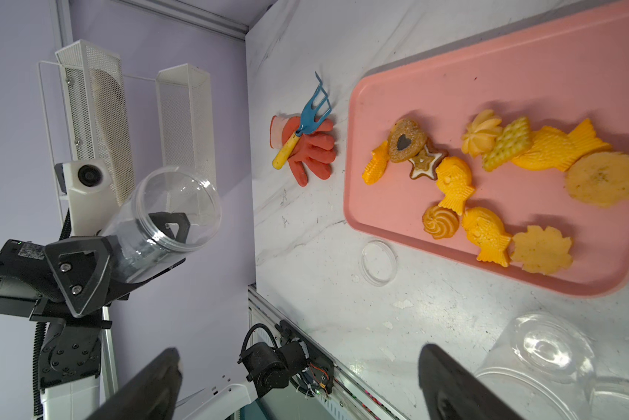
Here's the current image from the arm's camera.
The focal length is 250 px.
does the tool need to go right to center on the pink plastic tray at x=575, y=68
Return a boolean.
True
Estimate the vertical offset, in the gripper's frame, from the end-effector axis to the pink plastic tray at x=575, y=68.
Up: 9.8 cm.
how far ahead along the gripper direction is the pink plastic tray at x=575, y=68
About 18.1 cm.
